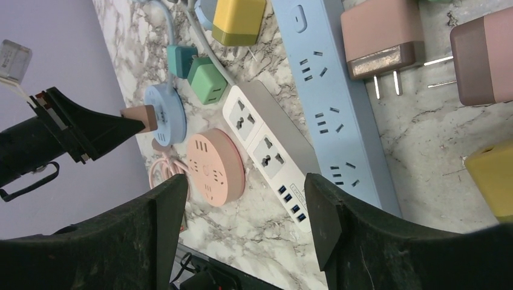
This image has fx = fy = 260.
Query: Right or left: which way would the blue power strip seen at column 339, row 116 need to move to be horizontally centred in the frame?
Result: Left
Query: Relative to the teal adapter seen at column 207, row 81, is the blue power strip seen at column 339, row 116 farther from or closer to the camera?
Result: Closer
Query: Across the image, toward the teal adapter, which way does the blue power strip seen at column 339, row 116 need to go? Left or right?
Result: Left
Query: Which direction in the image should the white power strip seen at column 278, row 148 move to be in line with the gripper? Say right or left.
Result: Left
